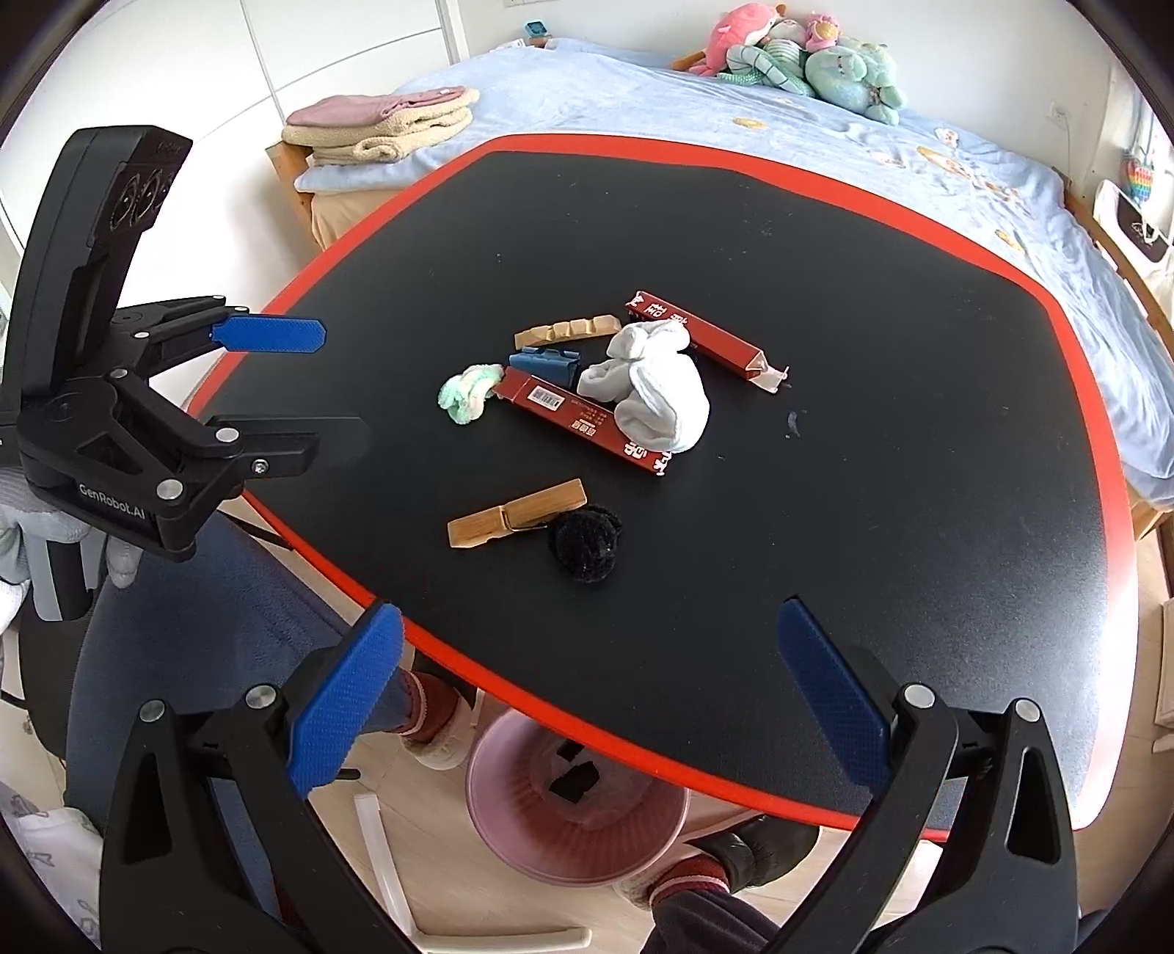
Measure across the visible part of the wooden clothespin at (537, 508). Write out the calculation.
Real span ≈ 6.0 cm
Edges: (449, 539), (585, 492)
Span in the image = √((585 - 449)² + (539 - 492)²) = 144 px
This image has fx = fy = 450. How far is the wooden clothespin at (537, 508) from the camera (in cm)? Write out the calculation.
Depth = focal length · real span / span in the image = 450 · 6.0 / 144 = 18.8 cm
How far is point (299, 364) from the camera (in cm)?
26.7
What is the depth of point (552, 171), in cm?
37.5
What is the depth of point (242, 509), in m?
0.790
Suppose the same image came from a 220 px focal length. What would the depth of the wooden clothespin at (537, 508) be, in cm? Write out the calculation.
Depth = focal length · real span / span in the image = 220 · 6.0 / 144 = 9.2 cm
